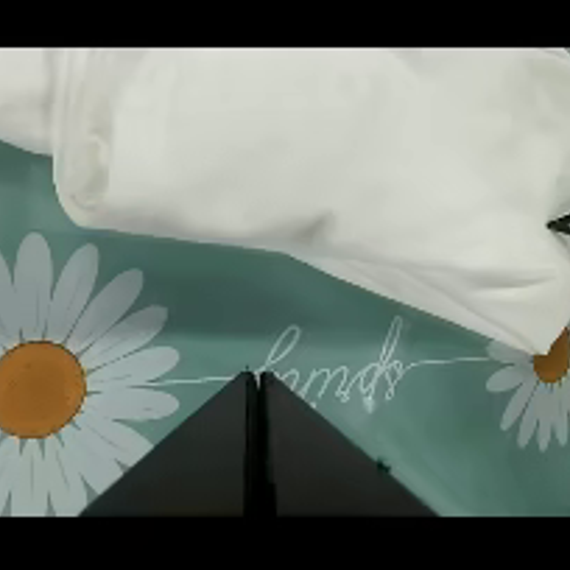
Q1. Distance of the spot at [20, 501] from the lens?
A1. The spot at [20, 501] sits about 256mm away.

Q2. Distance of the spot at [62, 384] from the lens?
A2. The spot at [62, 384] sits about 263mm away.

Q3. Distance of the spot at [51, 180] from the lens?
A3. The spot at [51, 180] sits about 258mm away.

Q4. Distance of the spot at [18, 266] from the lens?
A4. The spot at [18, 266] sits about 252mm away.

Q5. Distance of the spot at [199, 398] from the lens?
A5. The spot at [199, 398] sits about 295mm away.

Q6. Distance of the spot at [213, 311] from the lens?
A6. The spot at [213, 311] sits about 297mm away.

